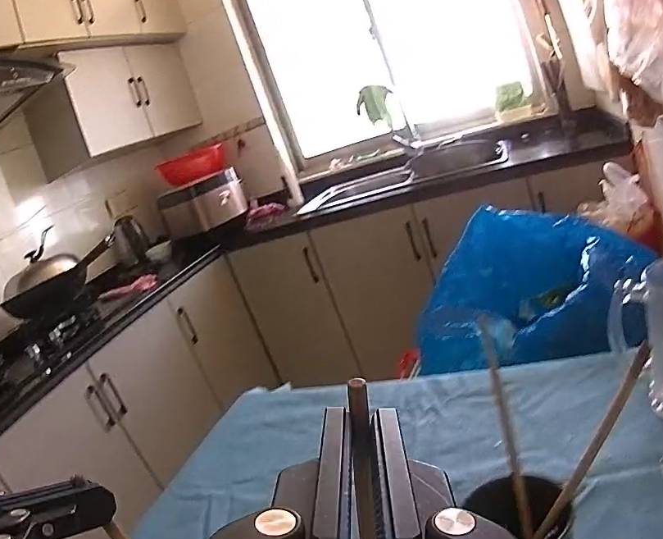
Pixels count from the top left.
1. Give me the depth of the stove counter at 74,315.
It's roughly 1.43 m from the lens.
2. Can you measure the point at 108,141 to the stove counter at 74,315?
Close to 0.70 m.
3. Tell me how far into the scene the cup at 497,500 sits, measured from the camera.
Looks like 0.32 m.
4. From where the camera stands, is the point at 187,359 or the point at 529,436 closer?
Closer: the point at 529,436
5. What distance is the point at 108,141 from the camera at?
Estimated at 1.73 m.
